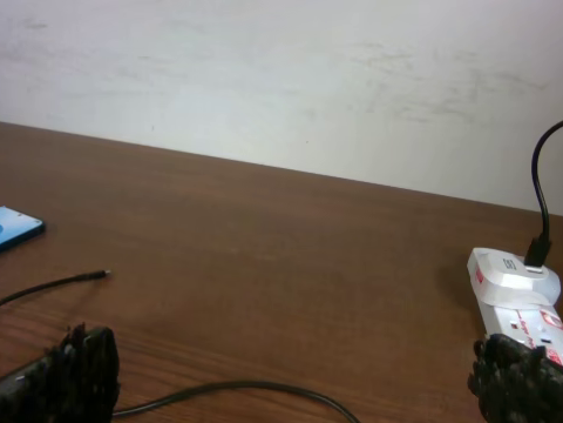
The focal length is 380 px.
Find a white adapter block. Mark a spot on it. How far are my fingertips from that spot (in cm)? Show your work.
Where the fingertips would meet: at (301, 350), depth ≈ 9.5 cm
White adapter block: at (526, 321), depth ≈ 33.1 cm
Ahead = object depth − fingertip depth = 33.1 − 9.5 = 23.6 cm
Right of the fingertips ≈ 19.6 cm
Down from the fingertips ≈ 6.3 cm
Straight-line distance = √(ahead² + right² + down²) = √(23.6² + 19.6² + 6.3²) = 31.3 cm
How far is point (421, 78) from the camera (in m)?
0.55
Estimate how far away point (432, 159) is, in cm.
60.1
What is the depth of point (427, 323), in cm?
35.7
